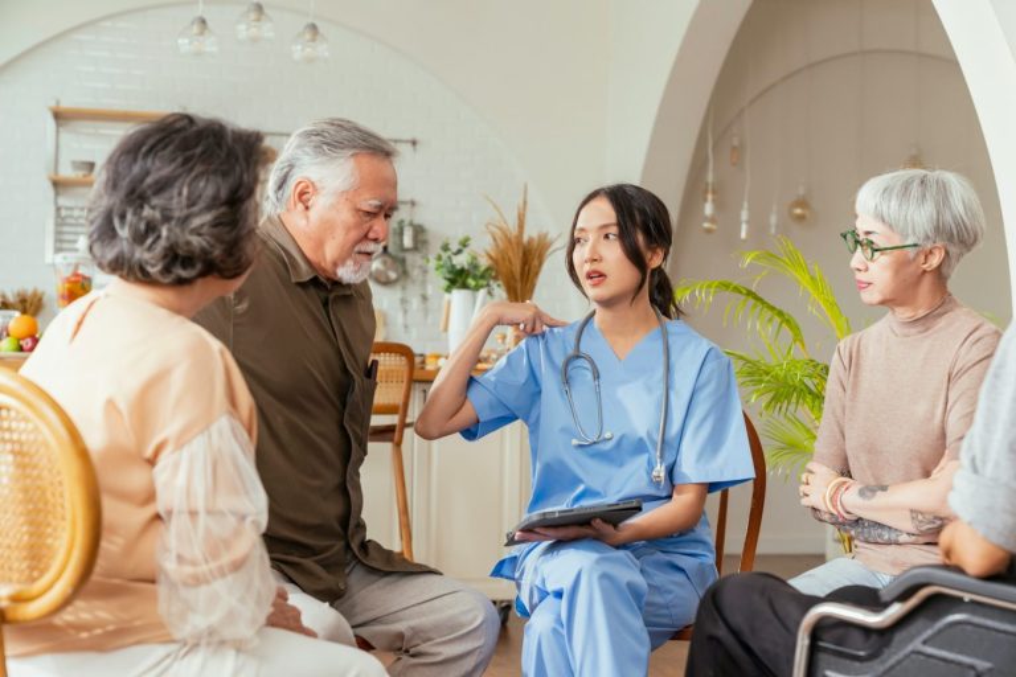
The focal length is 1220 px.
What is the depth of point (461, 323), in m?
4.645
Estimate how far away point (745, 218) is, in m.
6.203
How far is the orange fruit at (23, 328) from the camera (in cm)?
328.5
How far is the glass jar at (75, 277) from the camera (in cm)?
351.6
